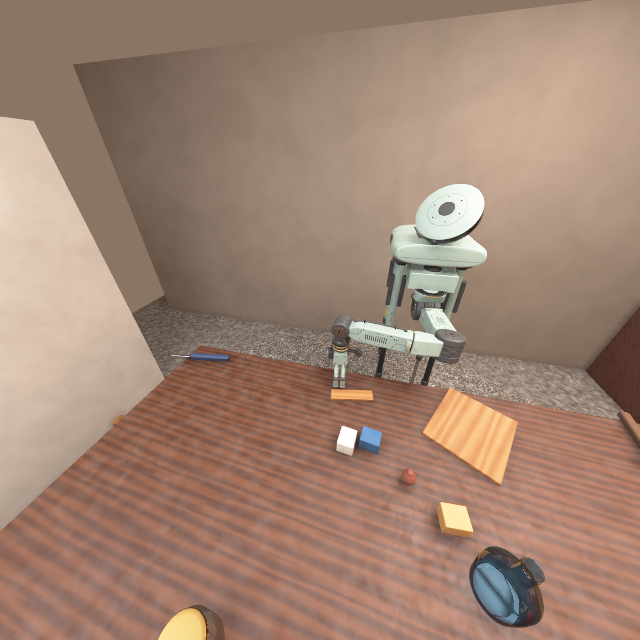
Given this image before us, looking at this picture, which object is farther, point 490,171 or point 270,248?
point 270,248

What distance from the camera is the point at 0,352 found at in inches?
42.20

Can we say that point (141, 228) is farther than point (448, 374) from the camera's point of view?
Yes

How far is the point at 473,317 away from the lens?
209.7cm

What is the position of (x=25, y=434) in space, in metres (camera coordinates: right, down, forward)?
(-1.496, 0.582, 1.190)

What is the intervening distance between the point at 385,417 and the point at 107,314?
175.5 centimetres

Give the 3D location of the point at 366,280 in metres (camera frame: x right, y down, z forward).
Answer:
(0.429, -0.364, 2.160)

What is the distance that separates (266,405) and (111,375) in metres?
1.382

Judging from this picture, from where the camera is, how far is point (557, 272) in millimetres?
1760

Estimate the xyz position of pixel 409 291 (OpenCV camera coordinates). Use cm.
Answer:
(80.9, -25.7, 211.5)

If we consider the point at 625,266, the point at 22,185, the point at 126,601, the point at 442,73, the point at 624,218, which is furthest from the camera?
the point at 625,266

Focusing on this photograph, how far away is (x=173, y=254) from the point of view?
254.1 cm

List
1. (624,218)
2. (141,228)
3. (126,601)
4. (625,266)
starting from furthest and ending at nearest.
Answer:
(141,228), (625,266), (624,218), (126,601)

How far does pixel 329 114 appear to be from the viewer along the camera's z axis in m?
1.601

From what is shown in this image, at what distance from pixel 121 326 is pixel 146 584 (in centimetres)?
155.1

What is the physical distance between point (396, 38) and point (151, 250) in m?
2.749

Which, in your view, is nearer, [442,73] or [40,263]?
[40,263]

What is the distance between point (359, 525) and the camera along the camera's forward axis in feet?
1.876

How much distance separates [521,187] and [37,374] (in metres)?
3.044

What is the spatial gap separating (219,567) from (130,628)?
16.1 cm

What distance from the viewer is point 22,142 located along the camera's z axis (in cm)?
105.3

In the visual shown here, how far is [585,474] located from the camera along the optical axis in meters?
0.667

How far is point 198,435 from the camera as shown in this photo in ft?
2.512
